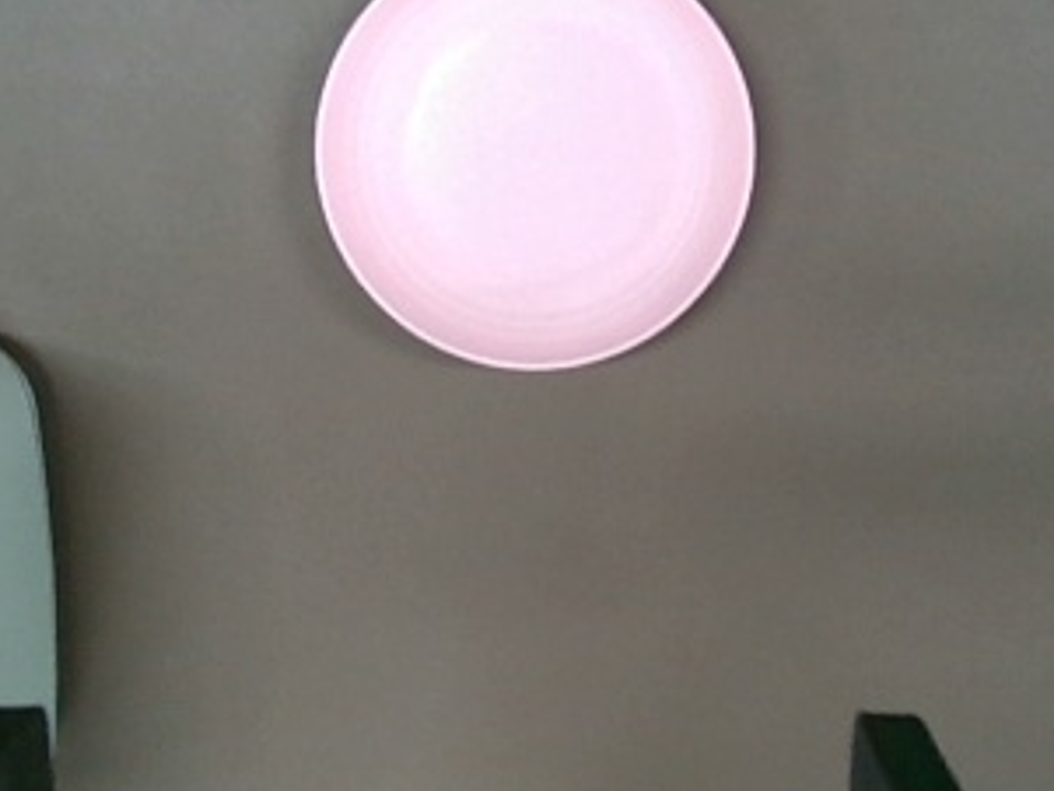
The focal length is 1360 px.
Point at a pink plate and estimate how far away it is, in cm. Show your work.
Location: (537, 103)
Edge pixels: (316, 150), (751, 150)
Size in the image = 751 - 316 = 435 px
True size ~ 19.8 cm
Depth = focal length * true size / size in the image = 1360 * 19.8 / 435 = 61.9 cm
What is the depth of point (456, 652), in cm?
67.2
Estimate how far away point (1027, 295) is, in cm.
63.9
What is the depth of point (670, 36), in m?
0.619
